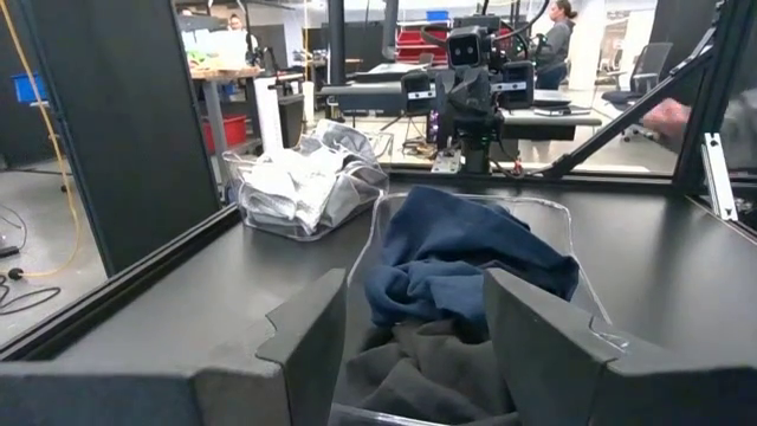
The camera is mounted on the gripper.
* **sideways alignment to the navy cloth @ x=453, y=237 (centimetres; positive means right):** 5
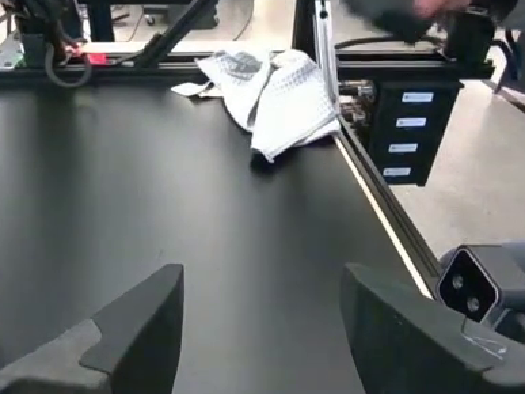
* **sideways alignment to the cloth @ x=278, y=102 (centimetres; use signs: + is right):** 5
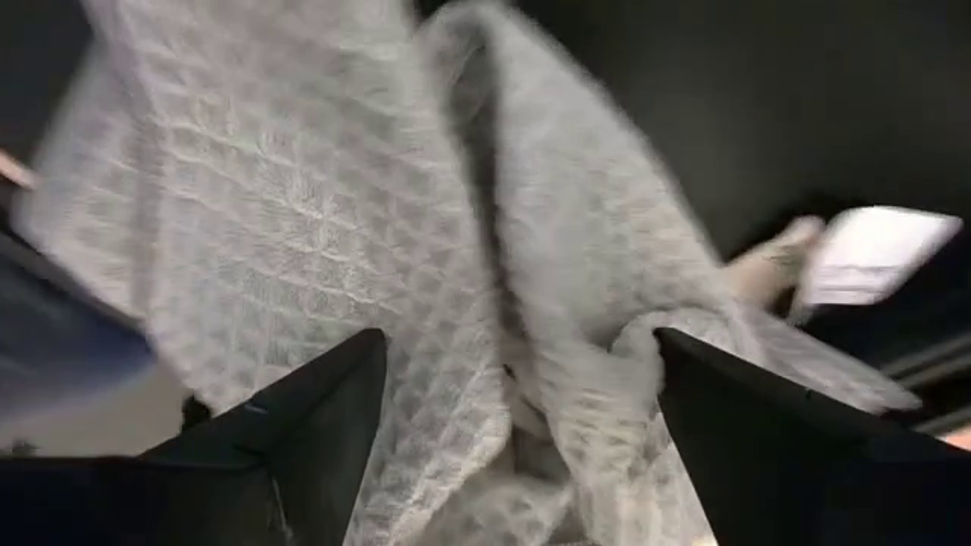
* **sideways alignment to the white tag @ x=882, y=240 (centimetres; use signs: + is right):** 10
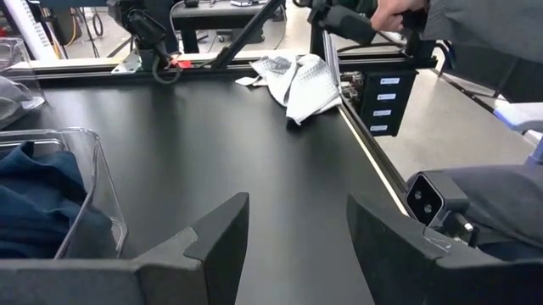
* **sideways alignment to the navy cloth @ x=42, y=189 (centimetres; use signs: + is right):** -19
